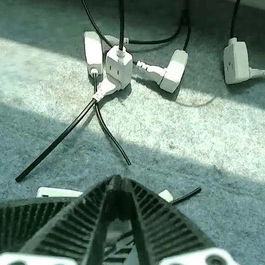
The real-world distance between the point at (11, 17) and the point at (83, 102) is approximately 138mm.
Looking at the point at (158, 120) and the point at (184, 223), what sits nearer the lens is the point at (184, 223).
In this photo, of the point at (11, 17) and the point at (165, 160), the one closer to the camera is the point at (165, 160).
The estimated depth of the point at (129, 19) from the camera is 297mm.
The estimated distance from the point at (165, 160) to the point at (49, 17) is 213mm.
In this image, the depth of the point at (49, 17) is roughly 293mm.
